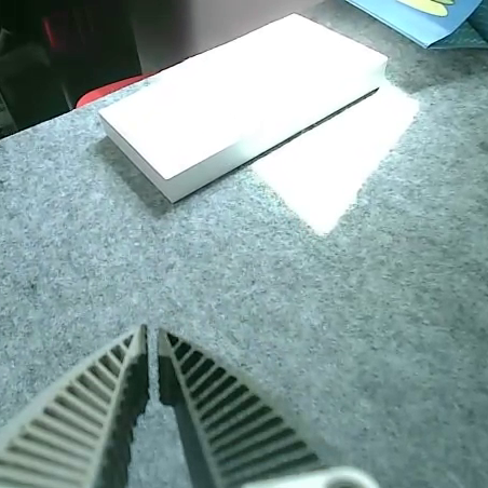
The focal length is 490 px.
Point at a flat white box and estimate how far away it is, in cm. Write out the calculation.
Pixel: (243, 97)
Edge pixels: (128, 159), (346, 38)
Apparent span = sqrt((346 - 128)**2 + (159 - 38)**2) = 249 px
True span ~ 19.0 cm
Depth = focal length * true span / apparent span = 490 * 19.0 / 249 = 37.4 cm
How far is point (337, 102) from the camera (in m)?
0.349
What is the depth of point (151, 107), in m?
0.354
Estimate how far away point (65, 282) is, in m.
0.293
